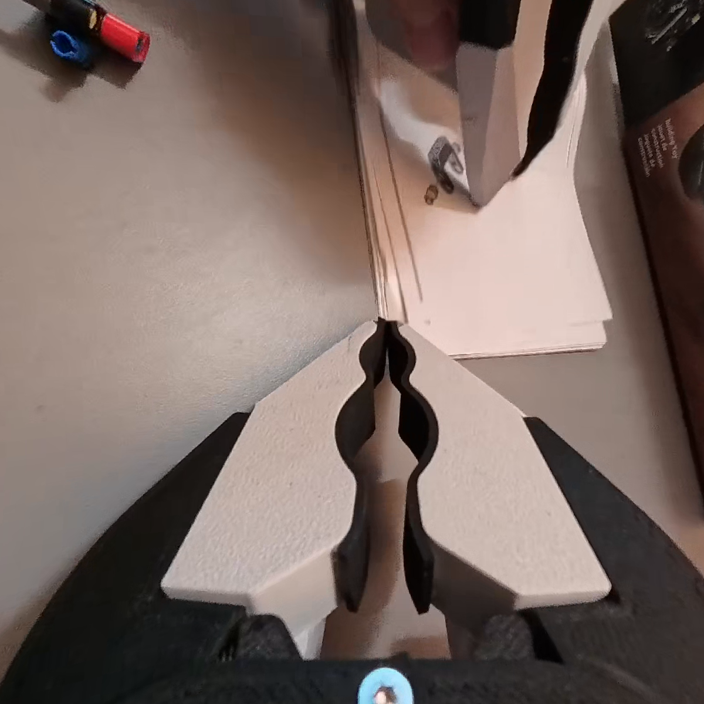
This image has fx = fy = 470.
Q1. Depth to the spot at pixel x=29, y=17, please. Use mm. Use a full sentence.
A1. The z-distance from the camera to the spot at pixel x=29, y=17 is 132 millimetres.

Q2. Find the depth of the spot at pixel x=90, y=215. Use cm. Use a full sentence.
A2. Along the camera's viewing axis, the spot at pixel x=90, y=215 is 12.8 centimetres out.

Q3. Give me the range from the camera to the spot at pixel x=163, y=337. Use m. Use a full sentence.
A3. From the lens, the spot at pixel x=163, y=337 is about 0.128 metres away.

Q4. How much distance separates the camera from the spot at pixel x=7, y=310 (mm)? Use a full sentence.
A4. Along the camera's viewing axis, the spot at pixel x=7, y=310 is 116 millimetres out.

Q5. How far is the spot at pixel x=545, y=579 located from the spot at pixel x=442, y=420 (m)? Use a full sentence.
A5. Taking depth into account, the spot at pixel x=545, y=579 and the spot at pixel x=442, y=420 are 0.036 metres apart.

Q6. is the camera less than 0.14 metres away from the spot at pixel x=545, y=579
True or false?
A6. True.

